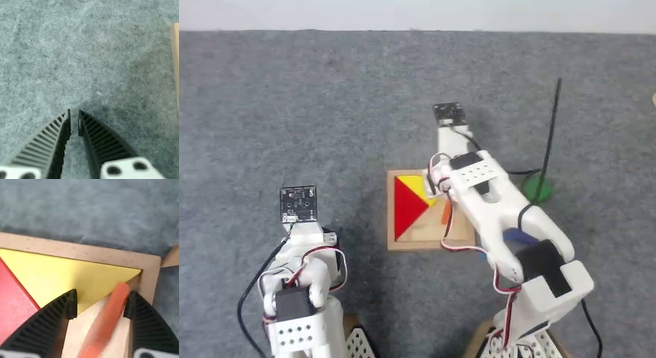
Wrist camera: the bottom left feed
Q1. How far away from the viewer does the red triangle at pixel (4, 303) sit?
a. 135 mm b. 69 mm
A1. a

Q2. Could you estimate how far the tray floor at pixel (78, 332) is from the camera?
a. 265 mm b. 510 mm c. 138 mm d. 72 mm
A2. c

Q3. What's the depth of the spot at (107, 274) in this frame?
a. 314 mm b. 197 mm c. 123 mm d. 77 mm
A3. c

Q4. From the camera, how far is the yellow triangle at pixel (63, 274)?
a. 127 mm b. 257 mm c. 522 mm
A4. a

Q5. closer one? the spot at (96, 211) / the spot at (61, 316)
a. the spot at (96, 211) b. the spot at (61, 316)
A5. b

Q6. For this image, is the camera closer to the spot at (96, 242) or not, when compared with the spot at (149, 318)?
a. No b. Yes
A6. a

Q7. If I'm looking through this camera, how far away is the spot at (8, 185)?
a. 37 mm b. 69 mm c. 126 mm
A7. c

